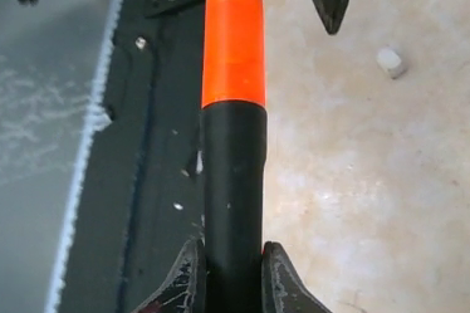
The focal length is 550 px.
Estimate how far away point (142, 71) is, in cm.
45.5
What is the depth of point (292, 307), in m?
0.097
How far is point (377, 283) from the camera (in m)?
0.288
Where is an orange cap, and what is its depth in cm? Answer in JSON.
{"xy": [234, 55], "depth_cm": 13.1}
